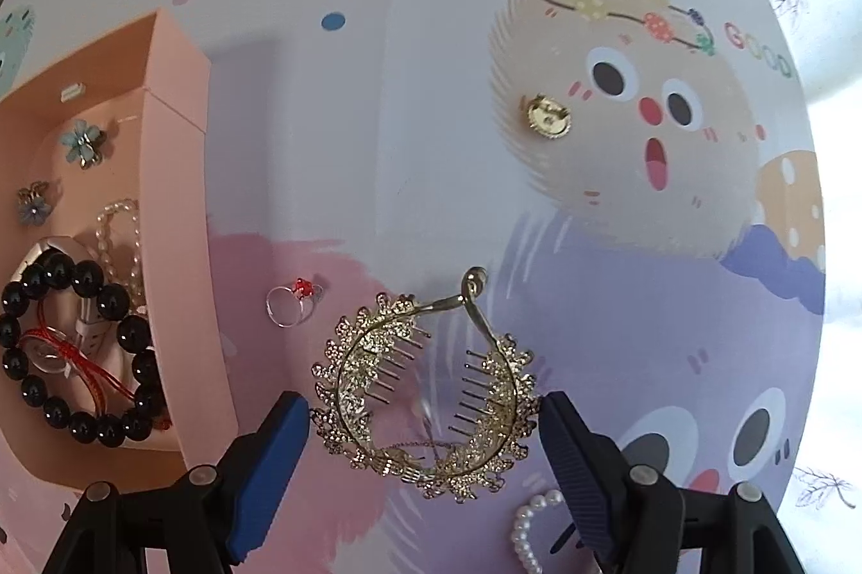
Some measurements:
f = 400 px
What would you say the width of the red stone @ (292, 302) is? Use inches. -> The estimated width of the red stone @ (292, 302) is 0.6 inches.
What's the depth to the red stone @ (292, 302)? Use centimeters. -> The red stone @ (292, 302) is at a depth of 15.0 centimeters.
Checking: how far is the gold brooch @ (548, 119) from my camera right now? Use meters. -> The gold brooch @ (548, 119) has a depth from the camera of 0.151 meters.
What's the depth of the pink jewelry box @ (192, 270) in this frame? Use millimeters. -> The camera sees the pink jewelry box @ (192, 270) at a depth of 130 millimeters.
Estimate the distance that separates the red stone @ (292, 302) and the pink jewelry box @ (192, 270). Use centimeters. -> distance from the red stone @ (292, 302) to the pink jewelry box @ (192, 270) is roughly 4.2 centimeters
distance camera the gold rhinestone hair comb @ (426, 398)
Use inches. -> The distance from the camera to the gold rhinestone hair comb @ (426, 398) is 6.2 inches.
